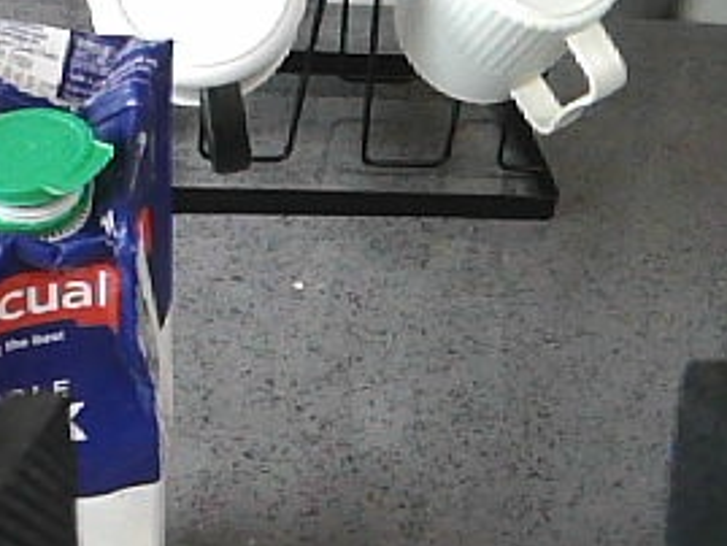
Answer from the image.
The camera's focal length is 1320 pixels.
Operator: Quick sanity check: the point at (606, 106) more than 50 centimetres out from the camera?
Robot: yep
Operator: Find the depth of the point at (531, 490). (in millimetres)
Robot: approx. 513 millimetres
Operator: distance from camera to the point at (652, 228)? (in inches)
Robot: approx. 25.8 inches
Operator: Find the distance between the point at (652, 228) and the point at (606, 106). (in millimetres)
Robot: approx. 109 millimetres
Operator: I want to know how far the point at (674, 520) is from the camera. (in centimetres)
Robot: approx. 11.6 centimetres
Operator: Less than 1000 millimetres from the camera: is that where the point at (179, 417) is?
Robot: yep
